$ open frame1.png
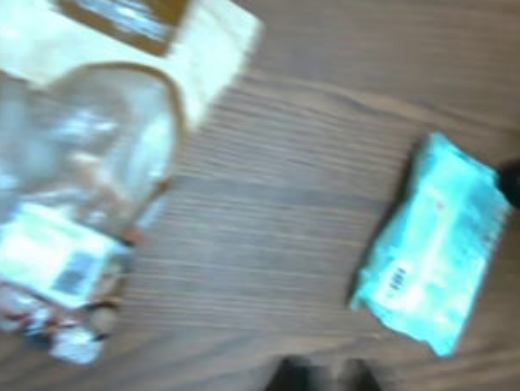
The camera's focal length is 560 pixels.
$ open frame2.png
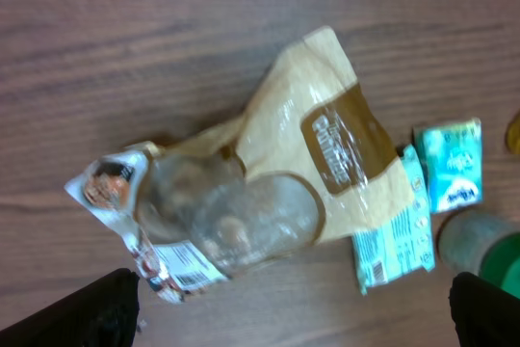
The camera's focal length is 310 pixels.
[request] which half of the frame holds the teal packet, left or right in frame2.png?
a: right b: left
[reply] a
